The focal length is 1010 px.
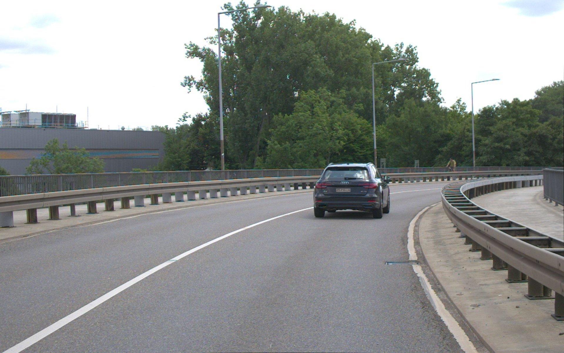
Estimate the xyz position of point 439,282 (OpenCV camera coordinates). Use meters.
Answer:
(1.99, 1.36, 12.58)

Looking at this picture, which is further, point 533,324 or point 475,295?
point 475,295

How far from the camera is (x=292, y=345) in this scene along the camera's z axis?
8.37 meters

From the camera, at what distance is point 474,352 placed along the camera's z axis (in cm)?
807

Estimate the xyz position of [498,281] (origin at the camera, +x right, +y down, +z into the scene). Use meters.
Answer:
(2.59, 1.27, 11.94)

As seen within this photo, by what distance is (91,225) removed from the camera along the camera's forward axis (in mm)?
22609

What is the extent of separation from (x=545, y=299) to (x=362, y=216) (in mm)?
16854

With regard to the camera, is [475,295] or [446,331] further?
[475,295]

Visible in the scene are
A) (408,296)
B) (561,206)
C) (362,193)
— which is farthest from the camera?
(561,206)

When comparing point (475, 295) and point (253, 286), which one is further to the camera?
point (253, 286)

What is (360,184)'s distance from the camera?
24.9 m

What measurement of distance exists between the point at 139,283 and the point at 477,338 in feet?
16.9

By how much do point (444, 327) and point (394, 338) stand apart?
0.70 metres

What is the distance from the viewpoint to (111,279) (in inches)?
501

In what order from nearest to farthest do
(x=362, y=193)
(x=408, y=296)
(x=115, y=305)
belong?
(x=115, y=305) < (x=408, y=296) < (x=362, y=193)

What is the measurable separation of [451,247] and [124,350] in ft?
31.4

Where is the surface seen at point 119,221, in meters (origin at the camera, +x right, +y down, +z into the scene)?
(-3.84, 1.15, 24.04)

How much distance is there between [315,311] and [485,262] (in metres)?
4.40

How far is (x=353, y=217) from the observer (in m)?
26.4

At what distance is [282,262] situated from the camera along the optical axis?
14.9 meters

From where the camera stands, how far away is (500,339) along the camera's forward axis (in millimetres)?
8316

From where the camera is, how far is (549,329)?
28.3 feet

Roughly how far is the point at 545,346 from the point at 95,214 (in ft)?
61.8
